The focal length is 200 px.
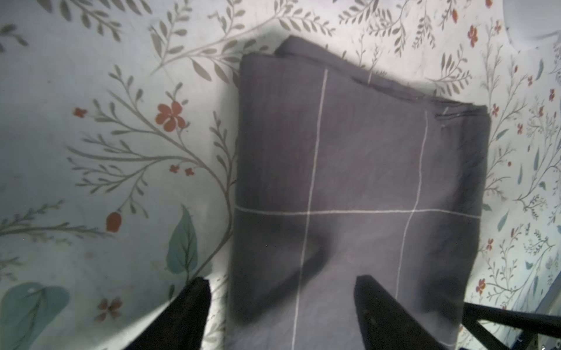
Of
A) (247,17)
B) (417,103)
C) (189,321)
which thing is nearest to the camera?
(189,321)

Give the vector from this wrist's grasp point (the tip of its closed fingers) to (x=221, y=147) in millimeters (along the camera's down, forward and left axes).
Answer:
(-63, 3, 29)

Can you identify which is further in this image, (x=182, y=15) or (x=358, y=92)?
(x=358, y=92)

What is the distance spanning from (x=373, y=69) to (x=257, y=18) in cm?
8.0

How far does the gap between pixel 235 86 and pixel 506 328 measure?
1.386 ft

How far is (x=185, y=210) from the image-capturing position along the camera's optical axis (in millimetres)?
94

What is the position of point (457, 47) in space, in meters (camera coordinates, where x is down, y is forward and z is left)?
(-0.103, 0.169, -0.153)

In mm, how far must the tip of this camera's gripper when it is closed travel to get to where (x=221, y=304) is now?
36

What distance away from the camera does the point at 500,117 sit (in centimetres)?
20.7

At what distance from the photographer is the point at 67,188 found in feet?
0.253

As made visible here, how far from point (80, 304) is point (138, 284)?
21mm

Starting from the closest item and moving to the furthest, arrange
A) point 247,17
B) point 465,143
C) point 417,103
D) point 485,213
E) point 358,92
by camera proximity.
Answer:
point 247,17 < point 358,92 < point 417,103 < point 465,143 < point 485,213

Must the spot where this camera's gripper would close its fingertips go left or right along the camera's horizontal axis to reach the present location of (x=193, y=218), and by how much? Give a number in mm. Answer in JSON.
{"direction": "left", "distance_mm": 42}

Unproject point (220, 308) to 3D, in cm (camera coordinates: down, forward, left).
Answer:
(6.7, 10.5, 3.2)

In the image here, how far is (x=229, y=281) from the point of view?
0.104m

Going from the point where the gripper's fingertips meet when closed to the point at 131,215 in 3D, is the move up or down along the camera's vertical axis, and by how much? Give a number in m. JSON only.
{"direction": "up", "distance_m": 0.034}

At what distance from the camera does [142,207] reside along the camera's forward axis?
87 mm

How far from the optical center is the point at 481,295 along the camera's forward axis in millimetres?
223

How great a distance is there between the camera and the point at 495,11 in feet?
0.617

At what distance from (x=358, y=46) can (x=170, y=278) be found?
0.534 feet

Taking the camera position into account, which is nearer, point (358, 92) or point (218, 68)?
point (218, 68)

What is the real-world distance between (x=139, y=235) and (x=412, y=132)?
0.180m

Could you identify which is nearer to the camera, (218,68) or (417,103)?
(218,68)

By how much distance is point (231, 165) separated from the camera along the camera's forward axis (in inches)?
3.97

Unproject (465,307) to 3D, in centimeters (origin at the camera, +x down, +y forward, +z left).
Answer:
(10.3, 16.1, -15.3)

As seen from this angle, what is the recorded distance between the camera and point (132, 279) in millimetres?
88

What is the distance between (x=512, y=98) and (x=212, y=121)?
0.315m
